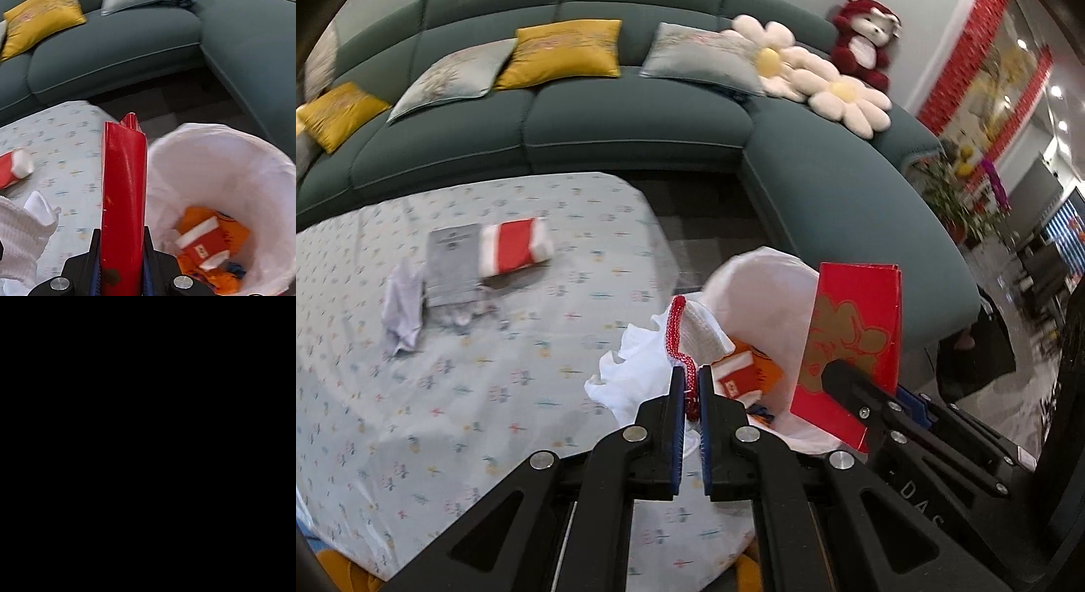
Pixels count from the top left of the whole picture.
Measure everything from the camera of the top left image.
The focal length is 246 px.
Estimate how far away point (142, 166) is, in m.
0.10
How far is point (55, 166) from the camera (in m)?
0.41
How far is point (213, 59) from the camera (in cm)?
71.5
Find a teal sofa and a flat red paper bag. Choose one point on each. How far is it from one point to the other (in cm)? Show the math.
Teal sofa: at (277, 42), depth ≈ 53.8 cm
Flat red paper bag: at (123, 203), depth ≈ 9.6 cm
Difference across the image ≈ 62.3 cm
Depth difference = 53.8 − 9.6 = 44.2 cm
Straight-line distance = √(difference across the image² + depth difference²) = √(62.3² + 44.2²) = 76.4 cm
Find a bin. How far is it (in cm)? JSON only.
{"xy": [270, 164], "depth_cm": 30.1}
